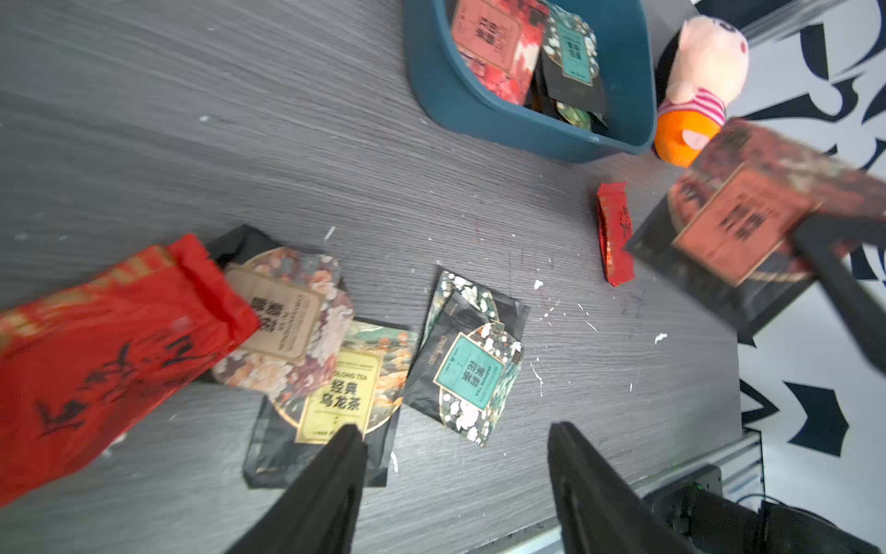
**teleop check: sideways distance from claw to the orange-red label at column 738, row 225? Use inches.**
About 6.1 in right.

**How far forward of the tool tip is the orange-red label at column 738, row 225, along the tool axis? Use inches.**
3.7 in forward.

